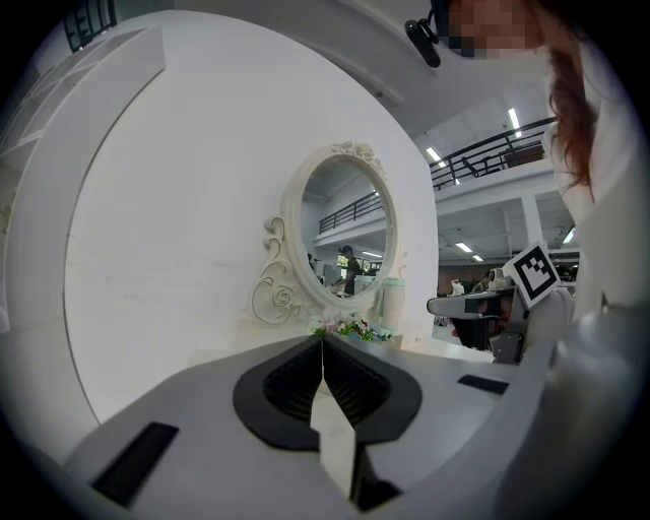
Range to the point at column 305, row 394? 7.9 cm.
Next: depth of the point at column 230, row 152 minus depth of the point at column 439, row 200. -214.6 cm.
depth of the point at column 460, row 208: 220.0 cm.
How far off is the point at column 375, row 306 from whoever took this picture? 56.1 cm.
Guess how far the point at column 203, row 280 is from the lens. 35.7 cm.
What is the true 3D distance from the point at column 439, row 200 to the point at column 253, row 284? 353.2 cm.
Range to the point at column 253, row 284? 38.6 cm.
